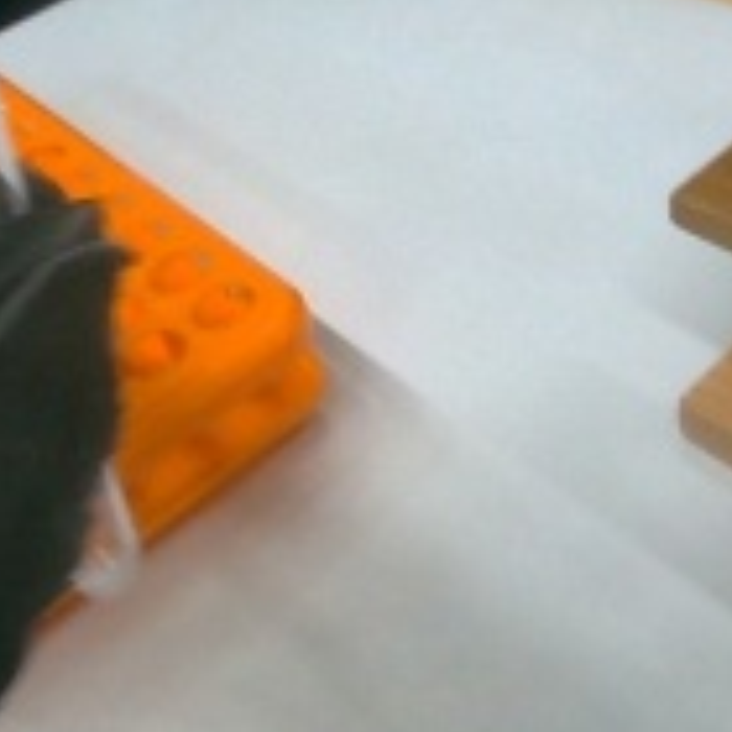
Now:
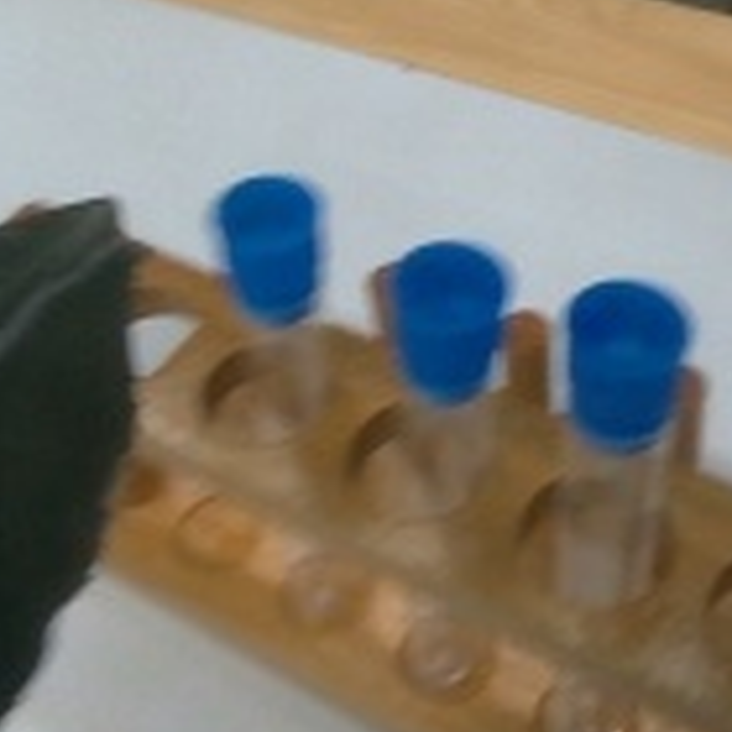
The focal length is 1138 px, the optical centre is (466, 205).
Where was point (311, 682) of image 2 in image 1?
out of view
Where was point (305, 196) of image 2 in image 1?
out of view
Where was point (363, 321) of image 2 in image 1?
out of view
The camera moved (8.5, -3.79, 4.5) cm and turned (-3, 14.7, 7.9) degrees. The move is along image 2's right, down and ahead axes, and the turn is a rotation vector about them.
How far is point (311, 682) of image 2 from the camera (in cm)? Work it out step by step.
Match in image 1: out of view, so can't triangulate
Depth ≈ 23.3 cm
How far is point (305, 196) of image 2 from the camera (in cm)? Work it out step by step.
Match in image 1: out of view, so can't triangulate
Depth ≈ 16.8 cm
